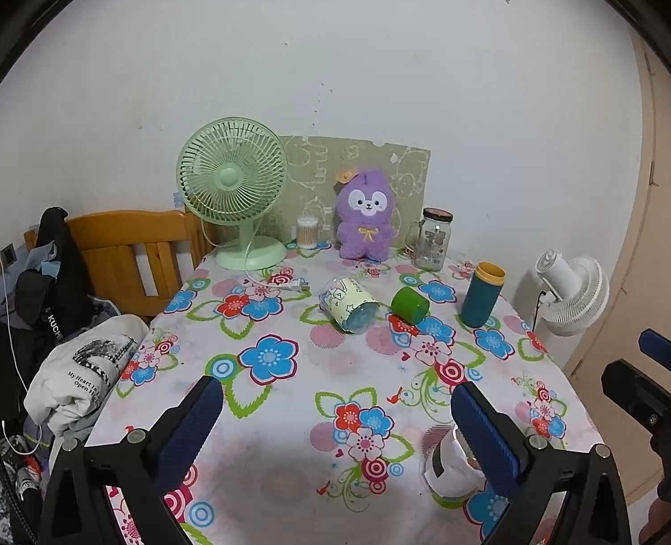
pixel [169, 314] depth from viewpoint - 16.6 inches
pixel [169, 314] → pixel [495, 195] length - 34.4 inches
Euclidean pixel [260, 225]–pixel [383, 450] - 24.5 inches
